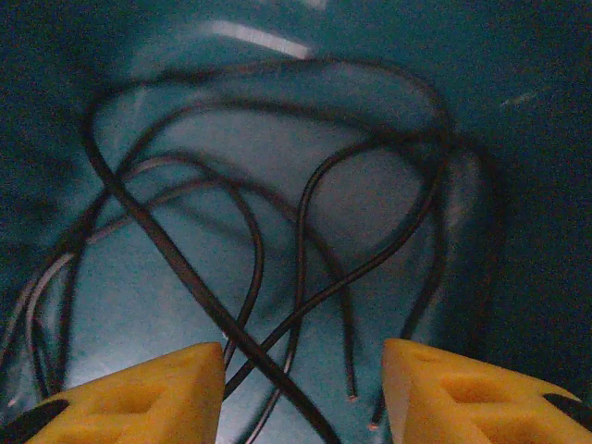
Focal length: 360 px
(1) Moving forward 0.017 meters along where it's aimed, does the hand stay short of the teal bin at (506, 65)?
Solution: yes
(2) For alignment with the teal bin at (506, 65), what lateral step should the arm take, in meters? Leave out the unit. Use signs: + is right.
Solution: +0.059
